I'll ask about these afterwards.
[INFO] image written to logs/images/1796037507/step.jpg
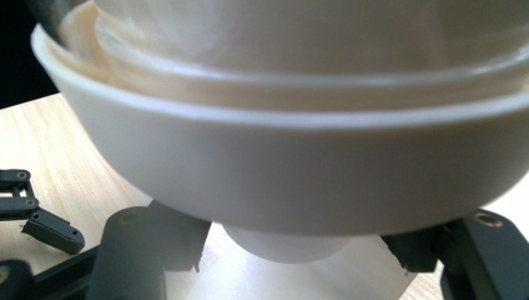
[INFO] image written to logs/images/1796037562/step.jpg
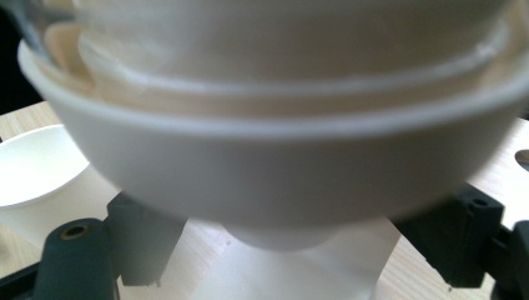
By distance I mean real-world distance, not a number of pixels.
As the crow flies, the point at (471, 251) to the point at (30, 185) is 10.2 inches.
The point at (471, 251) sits 2.6 inches from the camera.
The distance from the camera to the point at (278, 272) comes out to 7.5 inches.
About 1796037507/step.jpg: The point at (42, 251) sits 8.4 inches from the camera.
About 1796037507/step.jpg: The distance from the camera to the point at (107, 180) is 11.0 inches.
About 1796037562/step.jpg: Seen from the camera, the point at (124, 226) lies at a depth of 2.6 inches.
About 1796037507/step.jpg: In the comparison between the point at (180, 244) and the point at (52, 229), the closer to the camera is the point at (180, 244).
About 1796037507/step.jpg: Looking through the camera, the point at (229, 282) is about 7.2 inches away.
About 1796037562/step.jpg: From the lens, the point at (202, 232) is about 9.1 inches away.
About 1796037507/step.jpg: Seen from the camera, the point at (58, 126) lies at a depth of 14.2 inches.
